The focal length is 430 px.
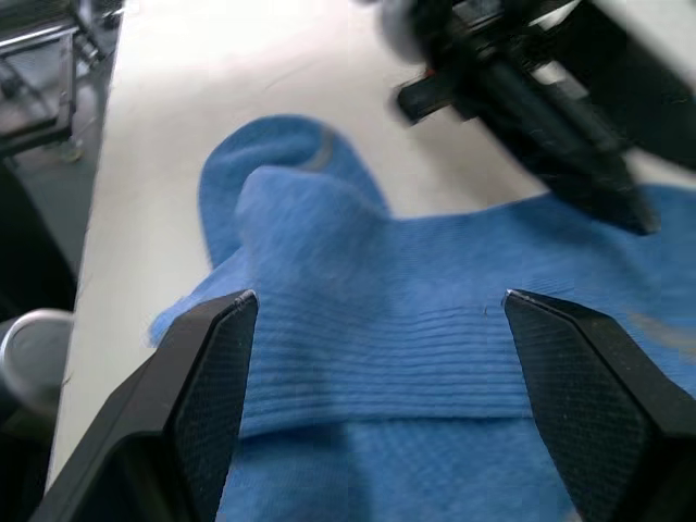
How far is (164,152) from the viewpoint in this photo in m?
0.231

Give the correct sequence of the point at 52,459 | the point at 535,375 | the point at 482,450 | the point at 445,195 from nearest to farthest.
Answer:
1. the point at 535,375
2. the point at 482,450
3. the point at 52,459
4. the point at 445,195

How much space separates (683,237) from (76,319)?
0.233 metres

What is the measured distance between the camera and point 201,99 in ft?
0.844

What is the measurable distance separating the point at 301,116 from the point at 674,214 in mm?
164

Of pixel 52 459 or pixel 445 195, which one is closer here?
pixel 52 459

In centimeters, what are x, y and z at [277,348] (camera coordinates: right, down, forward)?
(-1.9, 2.5, 12.3)

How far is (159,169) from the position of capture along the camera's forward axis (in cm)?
22.4

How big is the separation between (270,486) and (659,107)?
171 millimetres

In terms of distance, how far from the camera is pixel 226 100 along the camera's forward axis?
0.825 ft

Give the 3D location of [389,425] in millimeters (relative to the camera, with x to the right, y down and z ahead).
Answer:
(13, 46, 120)

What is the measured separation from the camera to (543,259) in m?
0.148

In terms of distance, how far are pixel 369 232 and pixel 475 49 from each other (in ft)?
0.232

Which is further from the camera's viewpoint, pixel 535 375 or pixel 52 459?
pixel 52 459

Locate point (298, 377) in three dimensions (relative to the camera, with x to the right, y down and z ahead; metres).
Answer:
(-0.014, 0.033, 0.122)

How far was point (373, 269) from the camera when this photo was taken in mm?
152

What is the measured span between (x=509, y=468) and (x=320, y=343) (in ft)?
0.204

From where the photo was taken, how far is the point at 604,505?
67 millimetres

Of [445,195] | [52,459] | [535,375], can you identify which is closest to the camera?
[535,375]

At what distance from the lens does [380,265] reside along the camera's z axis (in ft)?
0.502

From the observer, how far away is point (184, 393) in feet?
0.201

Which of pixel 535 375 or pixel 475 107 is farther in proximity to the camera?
pixel 475 107

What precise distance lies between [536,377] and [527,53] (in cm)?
11.0
